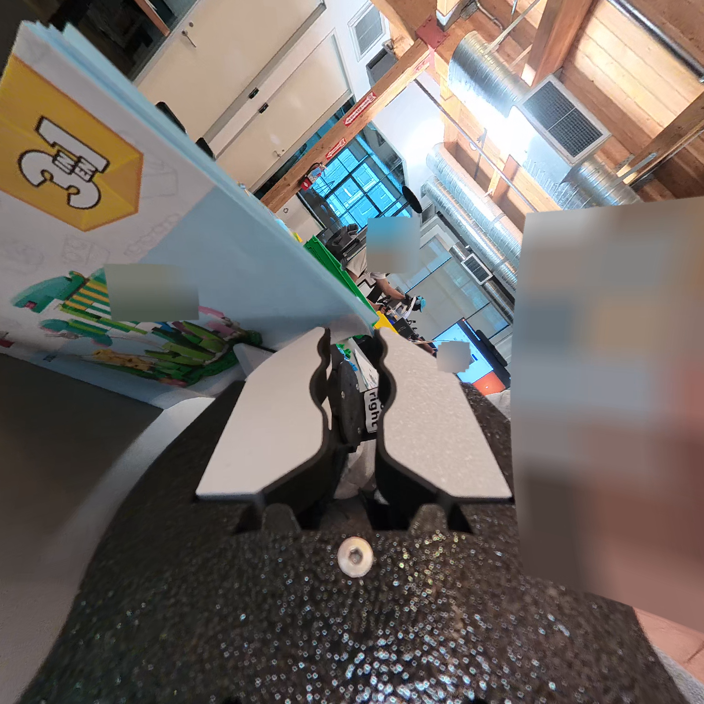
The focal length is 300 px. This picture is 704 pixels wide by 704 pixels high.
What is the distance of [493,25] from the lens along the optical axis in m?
3.048

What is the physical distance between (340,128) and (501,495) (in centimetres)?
436.3

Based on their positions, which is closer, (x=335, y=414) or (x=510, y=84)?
(x=335, y=414)

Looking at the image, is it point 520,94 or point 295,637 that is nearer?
point 295,637

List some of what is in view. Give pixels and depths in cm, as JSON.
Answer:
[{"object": "yellow numbered badge", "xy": [72, 160], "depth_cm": 7.5}, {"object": "thin picture booklet", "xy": [213, 244], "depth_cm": 10.1}]

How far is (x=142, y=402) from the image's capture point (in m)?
0.222

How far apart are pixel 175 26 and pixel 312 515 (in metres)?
4.525

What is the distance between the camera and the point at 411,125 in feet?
15.174

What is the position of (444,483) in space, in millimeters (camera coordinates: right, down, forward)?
(20, 29, 65)

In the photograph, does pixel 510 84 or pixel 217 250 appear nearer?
pixel 217 250

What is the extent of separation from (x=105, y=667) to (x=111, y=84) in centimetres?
10.8

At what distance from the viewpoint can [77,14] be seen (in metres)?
1.306

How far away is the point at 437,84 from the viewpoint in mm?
4204

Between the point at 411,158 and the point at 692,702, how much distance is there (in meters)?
5.810

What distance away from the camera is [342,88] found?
4531 mm

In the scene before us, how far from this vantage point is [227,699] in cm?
3.6

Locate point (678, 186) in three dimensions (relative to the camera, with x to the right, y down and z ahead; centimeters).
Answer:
(287.5, -145.3, 259.8)

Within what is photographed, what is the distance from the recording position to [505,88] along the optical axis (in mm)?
2480
